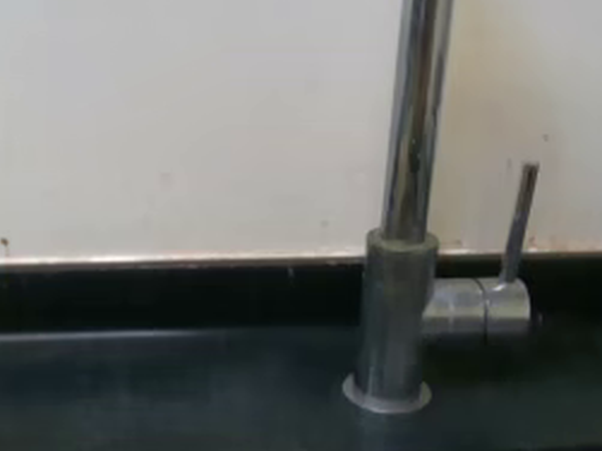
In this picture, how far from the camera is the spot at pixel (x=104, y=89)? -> The spot at pixel (x=104, y=89) sits about 47.4 cm away.
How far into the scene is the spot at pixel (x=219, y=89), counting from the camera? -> Estimated at 48.6 cm.
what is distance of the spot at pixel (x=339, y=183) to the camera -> 51.7 cm from the camera.
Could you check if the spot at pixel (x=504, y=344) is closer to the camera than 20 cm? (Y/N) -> N
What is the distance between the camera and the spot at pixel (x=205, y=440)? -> Looks like 40.5 cm.
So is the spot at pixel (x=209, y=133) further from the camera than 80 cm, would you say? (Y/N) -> N
